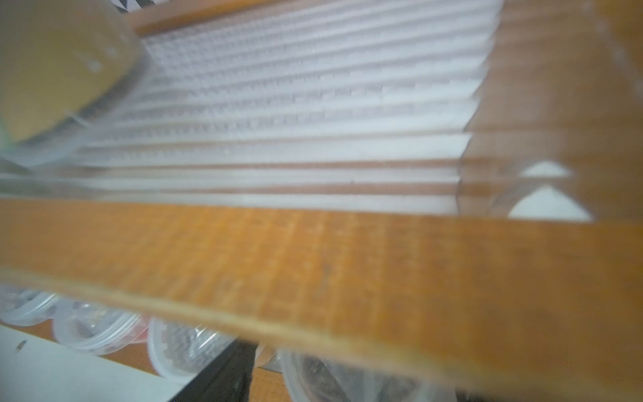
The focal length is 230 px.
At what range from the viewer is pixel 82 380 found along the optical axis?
193 mm

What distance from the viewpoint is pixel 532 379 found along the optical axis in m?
0.03

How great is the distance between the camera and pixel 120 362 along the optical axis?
0.17m

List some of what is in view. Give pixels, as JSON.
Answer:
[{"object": "tub", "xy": [347, 379]}]

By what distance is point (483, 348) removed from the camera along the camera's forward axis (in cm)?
3.5
